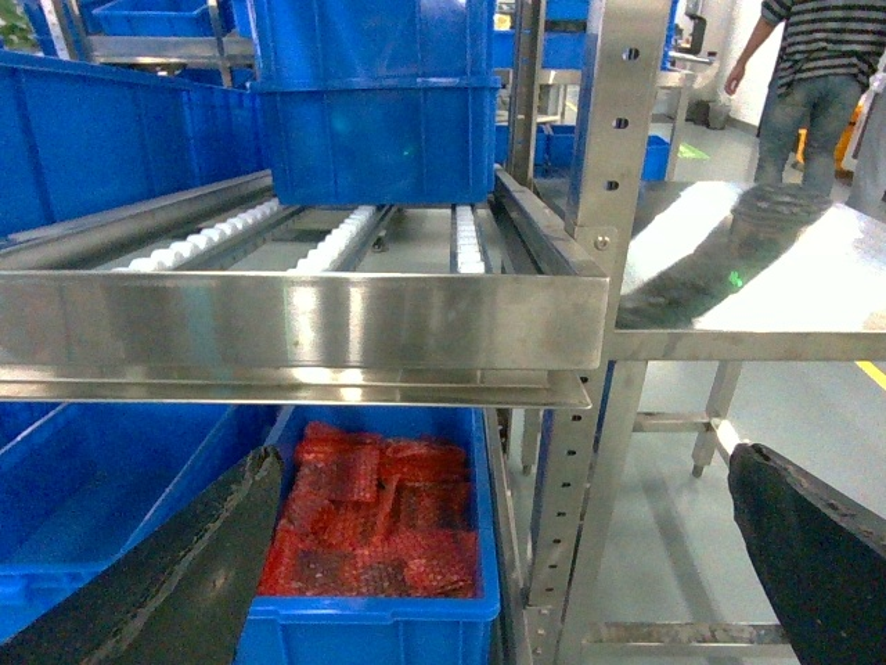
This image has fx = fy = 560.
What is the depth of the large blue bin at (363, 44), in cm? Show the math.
True size: about 31.3 cm
Edges: (258, 44), (490, 44)
Apparent size = 490 - 258 = 232 px
Distance = focal length * true size / apparent size = 560 * 31.3 / 232 = 75.6 cm
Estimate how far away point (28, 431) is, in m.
0.900
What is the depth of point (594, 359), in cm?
38.7
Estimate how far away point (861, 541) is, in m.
0.074
